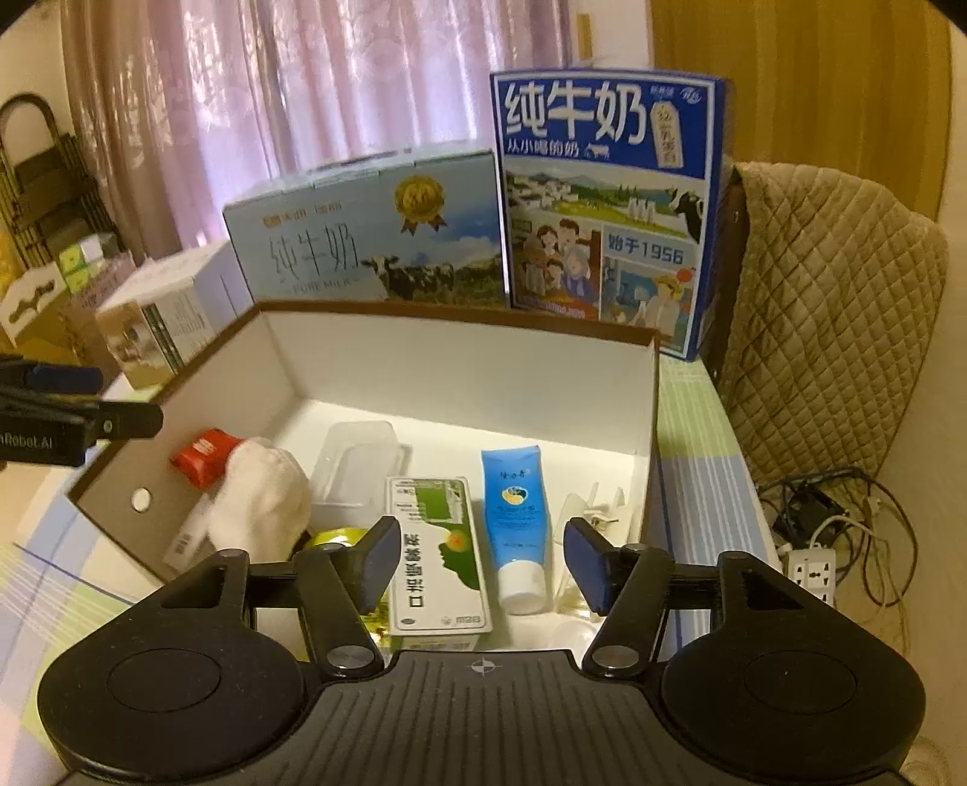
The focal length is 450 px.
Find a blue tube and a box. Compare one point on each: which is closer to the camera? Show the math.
Blue tube: pixel (514, 520), depth ≈ 29.5 cm
Box: pixel (460, 363), depth ≈ 33.5 cm
Depths: 29.5 < 33.5
Closer to the camera: blue tube
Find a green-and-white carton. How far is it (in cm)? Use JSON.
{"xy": [439, 563], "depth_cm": 25.0}
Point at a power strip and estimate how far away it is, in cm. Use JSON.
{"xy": [813, 572], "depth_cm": 44.6}
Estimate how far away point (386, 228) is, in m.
0.392
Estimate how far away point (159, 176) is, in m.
1.148
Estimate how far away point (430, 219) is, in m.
0.389
